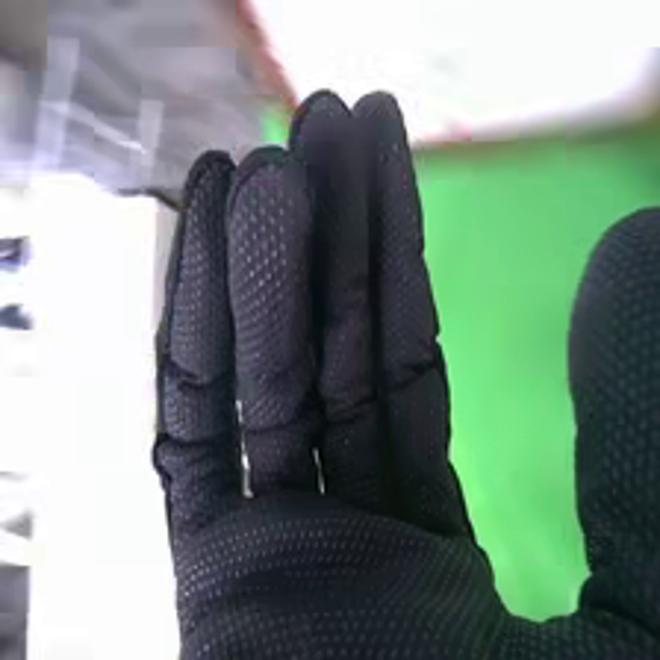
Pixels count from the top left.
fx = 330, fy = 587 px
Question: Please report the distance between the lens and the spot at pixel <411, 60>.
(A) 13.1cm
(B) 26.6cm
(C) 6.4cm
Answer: B

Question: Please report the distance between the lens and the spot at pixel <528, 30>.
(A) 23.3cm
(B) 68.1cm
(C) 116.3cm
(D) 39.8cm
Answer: A

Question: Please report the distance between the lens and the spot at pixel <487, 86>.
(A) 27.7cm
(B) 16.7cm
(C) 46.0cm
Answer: A

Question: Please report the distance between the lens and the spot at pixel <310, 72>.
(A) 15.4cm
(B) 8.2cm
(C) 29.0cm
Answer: C

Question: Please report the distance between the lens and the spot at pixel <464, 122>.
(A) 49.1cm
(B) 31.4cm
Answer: B

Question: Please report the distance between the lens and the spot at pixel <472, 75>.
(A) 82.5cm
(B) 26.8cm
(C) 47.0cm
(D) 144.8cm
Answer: B

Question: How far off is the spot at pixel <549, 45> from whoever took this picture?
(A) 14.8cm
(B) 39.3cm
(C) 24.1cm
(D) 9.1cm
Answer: C

